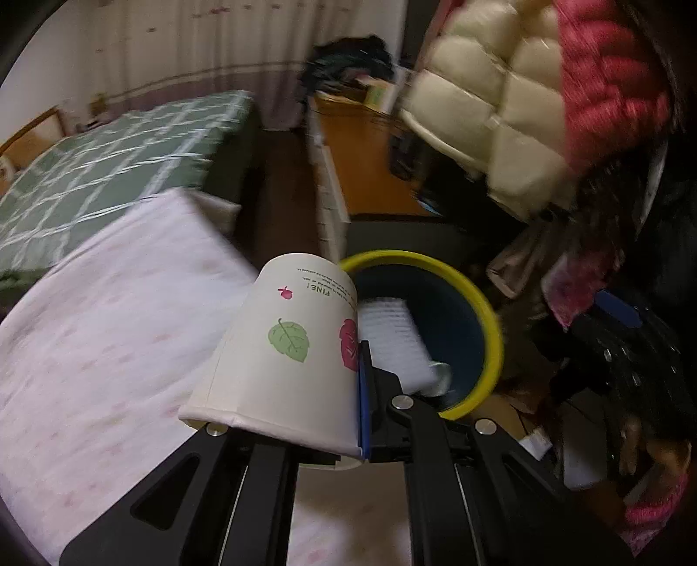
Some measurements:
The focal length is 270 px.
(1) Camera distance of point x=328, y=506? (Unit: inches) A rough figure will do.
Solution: roughly 5 inches
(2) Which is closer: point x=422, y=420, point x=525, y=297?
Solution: point x=422, y=420
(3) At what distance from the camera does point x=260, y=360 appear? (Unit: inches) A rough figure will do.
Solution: roughly 3 inches
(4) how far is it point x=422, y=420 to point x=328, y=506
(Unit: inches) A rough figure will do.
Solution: roughly 5 inches
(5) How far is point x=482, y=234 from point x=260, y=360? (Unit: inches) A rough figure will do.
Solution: roughly 21 inches
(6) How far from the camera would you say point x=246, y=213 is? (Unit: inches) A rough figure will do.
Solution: roughly 61 inches
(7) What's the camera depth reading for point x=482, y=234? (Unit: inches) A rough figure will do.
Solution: roughly 20 inches
